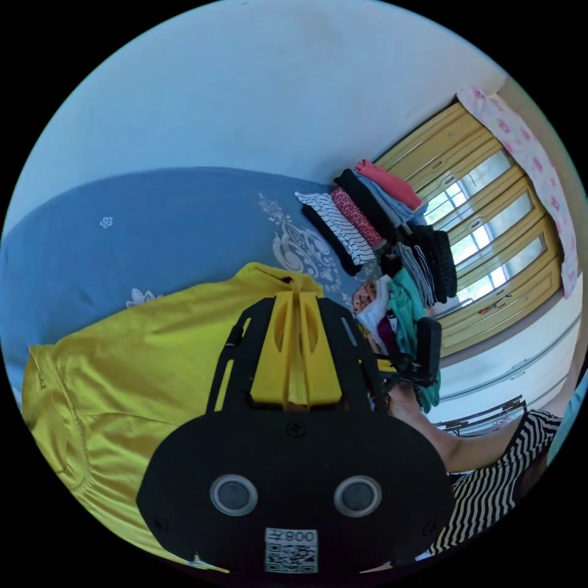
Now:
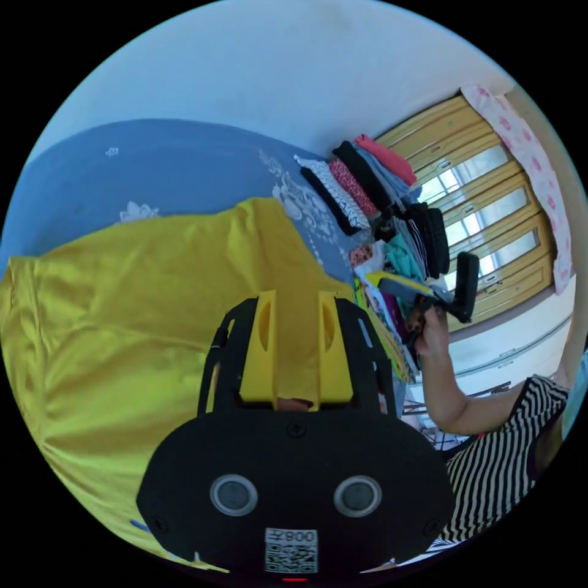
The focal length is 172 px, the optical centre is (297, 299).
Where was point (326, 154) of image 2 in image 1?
[329, 181]
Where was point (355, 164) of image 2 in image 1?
[357, 193]
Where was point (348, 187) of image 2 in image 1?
[352, 217]
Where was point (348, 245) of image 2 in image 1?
[351, 287]
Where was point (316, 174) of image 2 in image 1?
[317, 211]
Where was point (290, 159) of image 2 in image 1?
[291, 197]
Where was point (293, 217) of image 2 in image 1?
[293, 271]
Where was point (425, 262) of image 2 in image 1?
[433, 287]
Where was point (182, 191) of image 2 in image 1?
[185, 274]
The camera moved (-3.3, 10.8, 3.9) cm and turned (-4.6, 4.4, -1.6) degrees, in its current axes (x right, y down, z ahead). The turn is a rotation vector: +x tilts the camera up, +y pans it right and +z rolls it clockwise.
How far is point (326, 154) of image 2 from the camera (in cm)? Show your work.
Same point in image 1: (329, 181)
Lens distortion: too large to triangulate
Estimated depth ~ 93.8 cm
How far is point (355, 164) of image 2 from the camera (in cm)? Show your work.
Same point in image 1: (357, 193)
Lens distortion: too large to triangulate
Estimated depth ~ 79.3 cm
